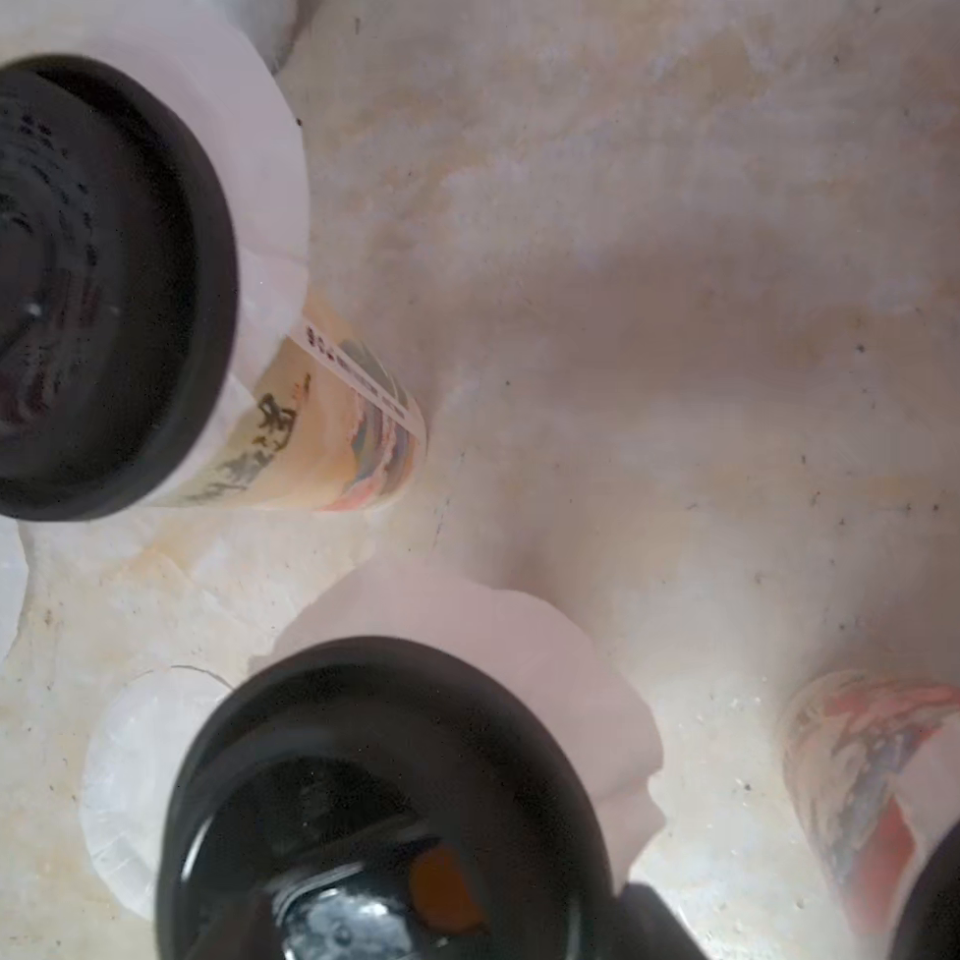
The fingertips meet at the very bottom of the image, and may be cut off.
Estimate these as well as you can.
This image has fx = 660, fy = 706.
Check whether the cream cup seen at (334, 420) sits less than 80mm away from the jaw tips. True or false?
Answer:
false
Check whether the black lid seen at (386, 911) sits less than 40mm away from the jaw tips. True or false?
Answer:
true
